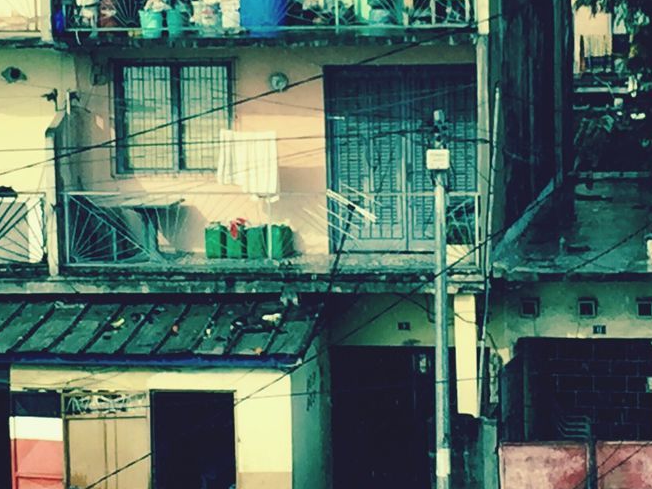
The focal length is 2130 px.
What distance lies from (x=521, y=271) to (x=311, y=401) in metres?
3.35

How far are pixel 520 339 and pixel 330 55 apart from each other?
466 cm

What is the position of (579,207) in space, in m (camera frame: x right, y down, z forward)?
(4.01, -0.59, 33.75)

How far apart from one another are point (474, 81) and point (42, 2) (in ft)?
19.6

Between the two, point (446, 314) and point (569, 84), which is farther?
point (569, 84)

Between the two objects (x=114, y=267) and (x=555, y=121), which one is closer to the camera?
(x=114, y=267)

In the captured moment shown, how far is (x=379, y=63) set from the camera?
1148 inches

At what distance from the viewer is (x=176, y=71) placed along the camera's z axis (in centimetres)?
2965

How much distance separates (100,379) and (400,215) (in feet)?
15.8

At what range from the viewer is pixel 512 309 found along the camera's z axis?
28474 mm

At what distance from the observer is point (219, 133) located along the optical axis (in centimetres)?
2963

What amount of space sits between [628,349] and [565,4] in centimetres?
904

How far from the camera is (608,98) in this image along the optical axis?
41.7 m

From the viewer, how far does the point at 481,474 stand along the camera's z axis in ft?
94.8

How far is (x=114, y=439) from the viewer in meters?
27.9

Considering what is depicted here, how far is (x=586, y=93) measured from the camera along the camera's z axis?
43085 millimetres

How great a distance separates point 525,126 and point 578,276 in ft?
16.5

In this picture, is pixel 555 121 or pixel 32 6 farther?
pixel 555 121

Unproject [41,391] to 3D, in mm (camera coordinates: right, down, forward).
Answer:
(-3725, 1924, 27996)

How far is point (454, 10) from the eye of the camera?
28265 millimetres

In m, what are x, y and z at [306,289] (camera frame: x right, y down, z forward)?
(-0.26, 0.60, 28.30)
